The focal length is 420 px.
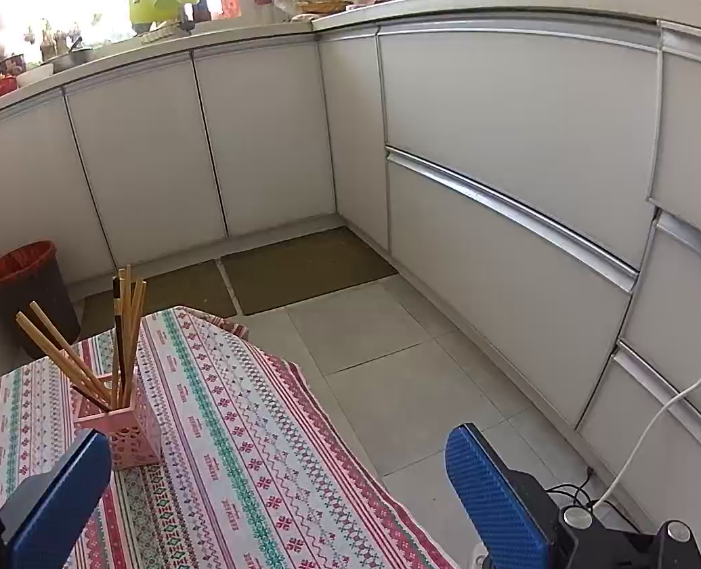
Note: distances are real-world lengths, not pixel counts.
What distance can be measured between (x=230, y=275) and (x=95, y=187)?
53.7 centimetres

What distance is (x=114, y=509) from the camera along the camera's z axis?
0.37 metres

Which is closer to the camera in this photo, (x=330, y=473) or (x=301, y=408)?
(x=330, y=473)

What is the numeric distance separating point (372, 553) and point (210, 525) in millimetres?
173

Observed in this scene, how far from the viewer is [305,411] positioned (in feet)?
1.69

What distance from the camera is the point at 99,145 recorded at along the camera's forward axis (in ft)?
3.45

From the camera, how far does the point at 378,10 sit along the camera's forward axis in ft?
2.66

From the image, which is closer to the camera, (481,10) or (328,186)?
(481,10)

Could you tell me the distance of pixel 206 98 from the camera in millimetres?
1140

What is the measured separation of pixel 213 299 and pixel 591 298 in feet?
3.37

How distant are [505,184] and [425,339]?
463 millimetres

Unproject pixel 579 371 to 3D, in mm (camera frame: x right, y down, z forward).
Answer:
(399, 138, 629)

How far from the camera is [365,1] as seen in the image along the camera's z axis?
1.39 m

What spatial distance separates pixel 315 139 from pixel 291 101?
158mm

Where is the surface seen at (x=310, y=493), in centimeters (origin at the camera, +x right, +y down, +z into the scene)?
(-3.7, 22.4, 40.8)

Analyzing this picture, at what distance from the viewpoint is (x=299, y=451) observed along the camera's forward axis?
45.8 cm

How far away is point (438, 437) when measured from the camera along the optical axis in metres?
0.78

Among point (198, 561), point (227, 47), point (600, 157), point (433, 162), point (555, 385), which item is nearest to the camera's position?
point (198, 561)

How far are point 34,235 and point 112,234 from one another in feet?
0.91

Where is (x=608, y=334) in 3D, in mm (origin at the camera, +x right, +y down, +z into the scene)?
(404, 67, 554)

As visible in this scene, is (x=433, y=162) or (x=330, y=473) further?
(x=433, y=162)

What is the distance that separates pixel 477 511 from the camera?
0.09 metres

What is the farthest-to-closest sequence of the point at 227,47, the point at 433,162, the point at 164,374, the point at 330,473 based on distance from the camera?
the point at 227,47 → the point at 433,162 → the point at 164,374 → the point at 330,473
